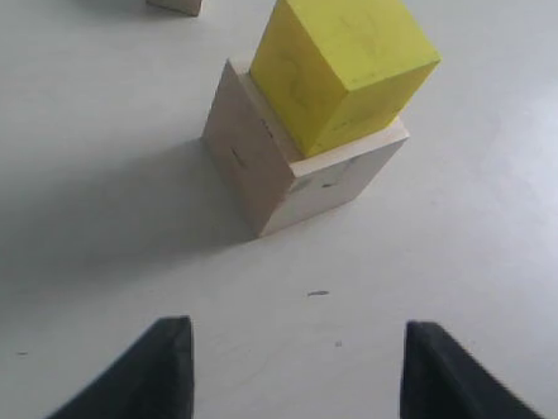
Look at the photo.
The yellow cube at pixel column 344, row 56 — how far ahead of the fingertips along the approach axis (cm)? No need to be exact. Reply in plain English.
Along the tool axis, the yellow cube at pixel column 344, row 56 sits beyond the tool tip by 18 cm.
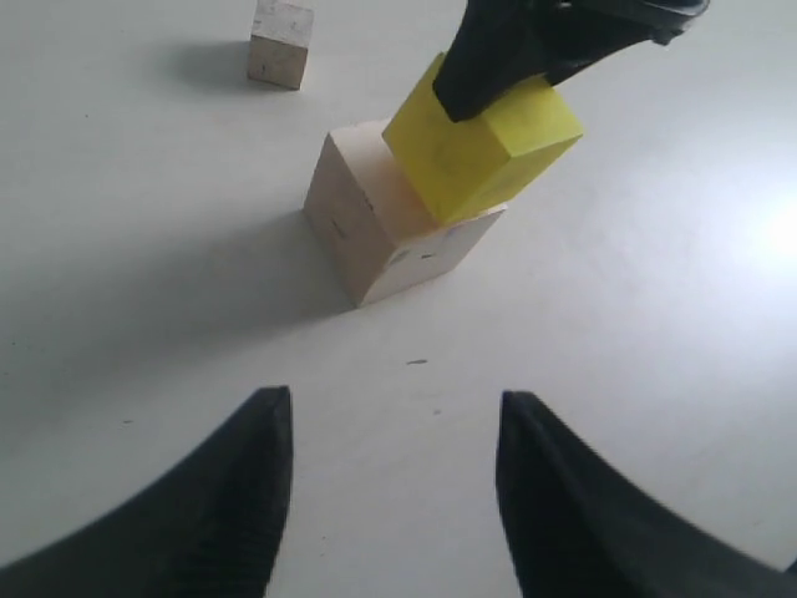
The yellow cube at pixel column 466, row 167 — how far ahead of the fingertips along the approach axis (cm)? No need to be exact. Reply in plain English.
Along the tool axis, the yellow cube at pixel column 466, row 167 sits beyond the tool tip by 17 cm.
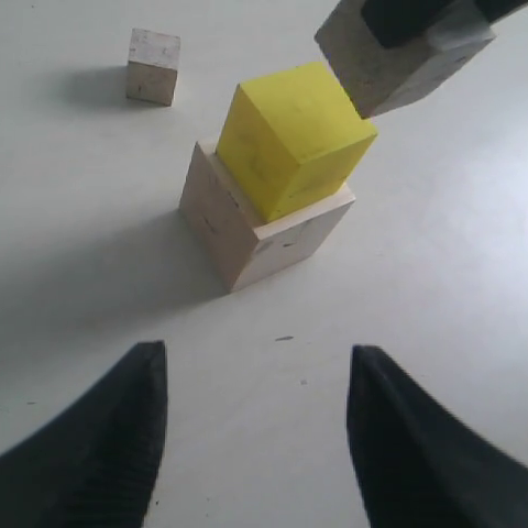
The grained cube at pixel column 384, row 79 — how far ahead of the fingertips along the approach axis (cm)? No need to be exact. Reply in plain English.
Along the tool axis, the grained cube at pixel column 384, row 79 sits beyond the tool tip by 14 cm.
